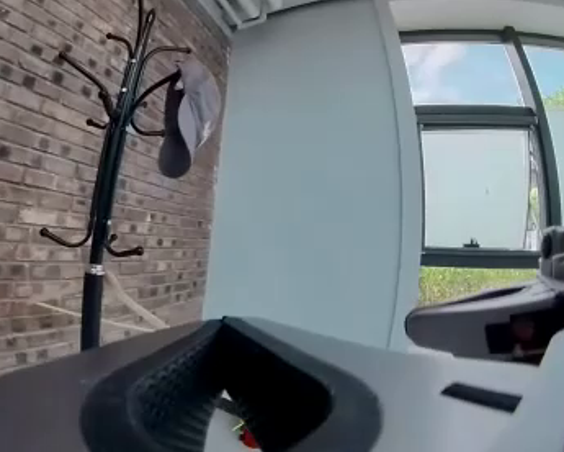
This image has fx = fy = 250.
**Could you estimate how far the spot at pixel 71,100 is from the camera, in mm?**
578mm

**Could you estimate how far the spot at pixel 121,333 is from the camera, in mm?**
891mm

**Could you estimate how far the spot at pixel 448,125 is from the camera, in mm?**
1496mm

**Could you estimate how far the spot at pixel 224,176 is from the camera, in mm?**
1537mm

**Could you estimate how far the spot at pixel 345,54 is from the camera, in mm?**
1363mm

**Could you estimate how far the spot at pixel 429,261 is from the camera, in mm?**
1469mm

